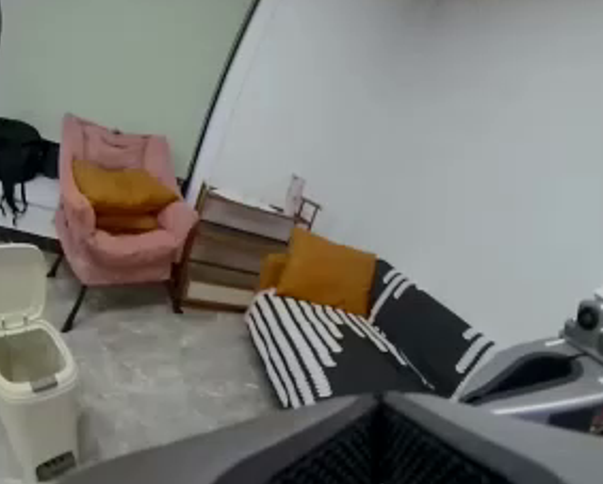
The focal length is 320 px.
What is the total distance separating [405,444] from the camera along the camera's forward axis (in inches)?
3.48

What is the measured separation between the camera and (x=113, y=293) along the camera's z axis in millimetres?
1768

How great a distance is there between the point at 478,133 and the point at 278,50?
53.55 inches

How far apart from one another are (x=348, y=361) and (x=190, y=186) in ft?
4.943

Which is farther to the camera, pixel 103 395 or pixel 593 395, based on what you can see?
pixel 103 395

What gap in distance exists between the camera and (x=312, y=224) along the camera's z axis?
213.2 centimetres

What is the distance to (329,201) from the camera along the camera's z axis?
7.810ft

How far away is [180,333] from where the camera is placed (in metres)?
1.666

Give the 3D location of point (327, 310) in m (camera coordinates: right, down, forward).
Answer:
(0.127, 0.356, 1.654)

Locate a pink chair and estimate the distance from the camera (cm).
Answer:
(122,256), 142.7 cm

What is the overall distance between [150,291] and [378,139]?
183.3 centimetres

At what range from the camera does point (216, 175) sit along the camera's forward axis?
2087 mm

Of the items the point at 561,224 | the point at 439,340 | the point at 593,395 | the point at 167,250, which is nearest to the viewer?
the point at 593,395

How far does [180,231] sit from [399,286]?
1.177 m

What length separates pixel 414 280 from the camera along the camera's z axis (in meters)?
1.684

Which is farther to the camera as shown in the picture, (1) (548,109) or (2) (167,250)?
(2) (167,250)

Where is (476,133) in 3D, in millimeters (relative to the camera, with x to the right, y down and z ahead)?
(908, -588, 1485)

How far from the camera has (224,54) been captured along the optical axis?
2023mm
